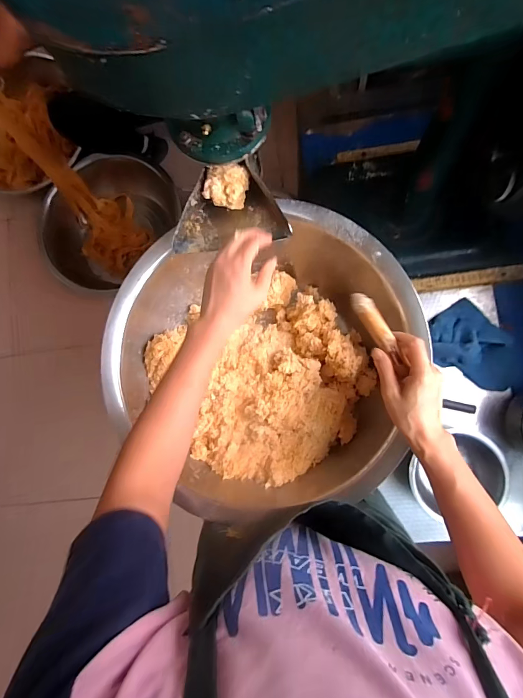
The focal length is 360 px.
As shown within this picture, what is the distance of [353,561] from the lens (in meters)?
0.283

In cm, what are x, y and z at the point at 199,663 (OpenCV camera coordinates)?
(-3.7, 18.7, 21.4)

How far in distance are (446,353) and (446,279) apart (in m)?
0.166

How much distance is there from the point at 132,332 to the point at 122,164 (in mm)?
1016

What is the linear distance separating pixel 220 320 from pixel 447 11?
32.3 centimetres

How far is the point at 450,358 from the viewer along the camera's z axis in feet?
2.525

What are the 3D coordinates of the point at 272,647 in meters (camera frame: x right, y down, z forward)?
(0.006, 0.173, 0.209)

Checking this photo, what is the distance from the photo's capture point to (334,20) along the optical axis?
0.239 meters

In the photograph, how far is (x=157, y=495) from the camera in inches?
14.69

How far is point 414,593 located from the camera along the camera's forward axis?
0.253 meters

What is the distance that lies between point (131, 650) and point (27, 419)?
1957mm

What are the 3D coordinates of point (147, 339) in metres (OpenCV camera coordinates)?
(-0.189, -0.015, 0.597)

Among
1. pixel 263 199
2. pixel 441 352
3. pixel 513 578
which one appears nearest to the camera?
pixel 513 578

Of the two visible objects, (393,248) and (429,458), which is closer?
(429,458)

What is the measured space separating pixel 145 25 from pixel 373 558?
0.414 m

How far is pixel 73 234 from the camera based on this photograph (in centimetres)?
144.4

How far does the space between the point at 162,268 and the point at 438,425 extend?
0.445m

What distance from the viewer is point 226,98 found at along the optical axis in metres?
0.284

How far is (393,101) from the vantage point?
0.883 metres

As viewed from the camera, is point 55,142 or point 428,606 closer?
point 428,606

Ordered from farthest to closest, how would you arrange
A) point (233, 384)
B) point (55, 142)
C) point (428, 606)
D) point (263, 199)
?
point (55, 142)
point (233, 384)
point (263, 199)
point (428, 606)

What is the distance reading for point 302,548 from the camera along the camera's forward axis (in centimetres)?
30.1

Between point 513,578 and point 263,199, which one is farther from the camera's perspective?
point 263,199
